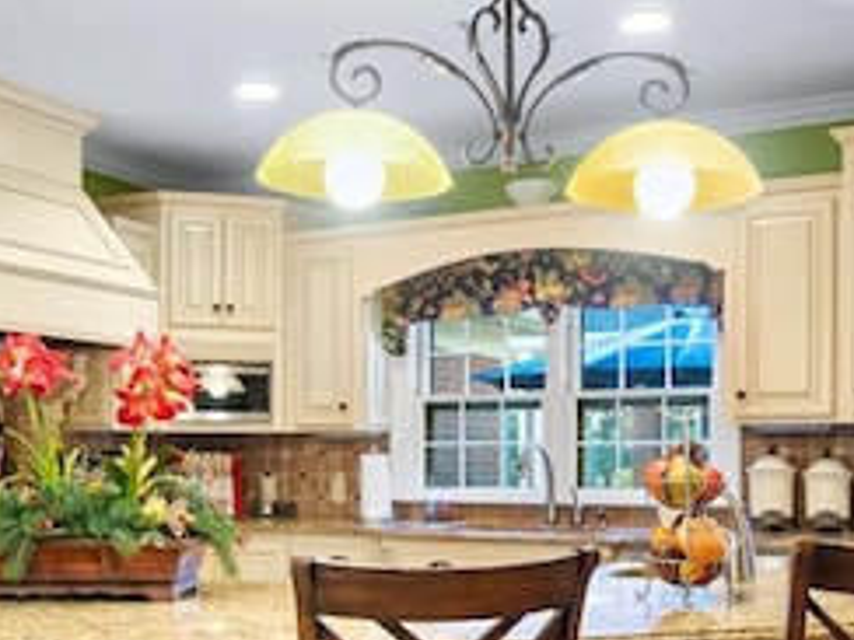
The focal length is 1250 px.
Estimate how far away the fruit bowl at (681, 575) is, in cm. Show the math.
Edge pixels: (649, 568), (722, 573)
Physical size ≈ 15.2 cm
Apparent size = √((722 − 649)² + (573 − 568)²) = 73 px
Depth = focal length × physical size ÷ apparent size = 1250 × 15.2 ÷ 73 = 260.3 cm
